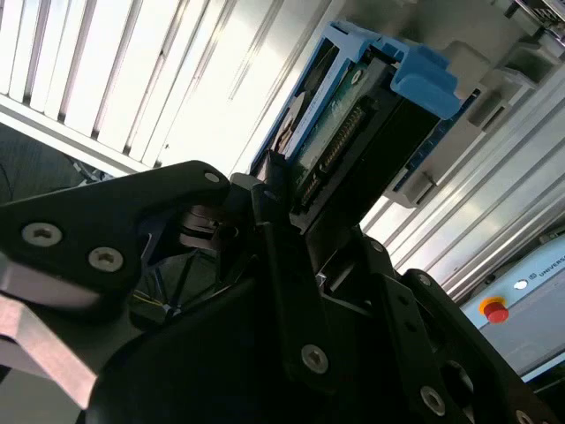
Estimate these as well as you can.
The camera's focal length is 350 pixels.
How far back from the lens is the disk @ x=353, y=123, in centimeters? I'd estimate 11 centimeters.
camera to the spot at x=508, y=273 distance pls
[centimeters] Roughly 47 centimeters from the viewpoint.
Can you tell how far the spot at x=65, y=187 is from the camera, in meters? It's 1.41 meters away.
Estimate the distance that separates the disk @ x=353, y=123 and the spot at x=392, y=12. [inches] The distance is about 11 inches.
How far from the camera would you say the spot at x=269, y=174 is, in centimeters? Looks like 14 centimeters.
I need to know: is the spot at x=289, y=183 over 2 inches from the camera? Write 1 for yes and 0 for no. 1
